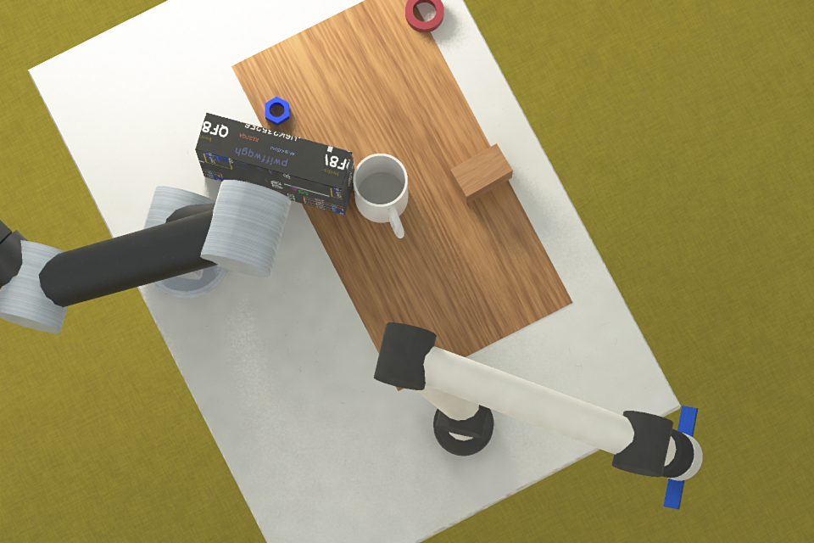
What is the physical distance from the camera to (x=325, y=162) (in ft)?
13.269

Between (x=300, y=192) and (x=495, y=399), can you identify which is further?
(x=300, y=192)

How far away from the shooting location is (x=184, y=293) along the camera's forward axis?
415.4cm

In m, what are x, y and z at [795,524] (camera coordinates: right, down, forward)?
(0.605, 0.394, 4.878)

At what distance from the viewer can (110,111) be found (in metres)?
4.232

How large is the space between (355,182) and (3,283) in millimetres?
480

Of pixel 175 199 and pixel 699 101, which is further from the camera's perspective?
pixel 699 101

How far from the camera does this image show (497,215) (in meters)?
4.202

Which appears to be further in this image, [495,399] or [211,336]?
[211,336]

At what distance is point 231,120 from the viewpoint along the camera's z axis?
4.055 meters

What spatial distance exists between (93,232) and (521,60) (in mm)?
736

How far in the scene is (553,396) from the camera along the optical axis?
368.2cm

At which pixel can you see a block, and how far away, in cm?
(481, 173), 416.4 cm

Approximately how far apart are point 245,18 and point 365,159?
29.7 centimetres

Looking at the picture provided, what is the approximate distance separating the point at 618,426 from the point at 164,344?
1.398 metres

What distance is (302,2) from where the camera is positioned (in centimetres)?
425.8

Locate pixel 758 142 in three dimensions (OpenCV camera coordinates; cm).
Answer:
(55.9, -20.6, 498.8)

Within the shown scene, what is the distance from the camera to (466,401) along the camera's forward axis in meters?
3.881
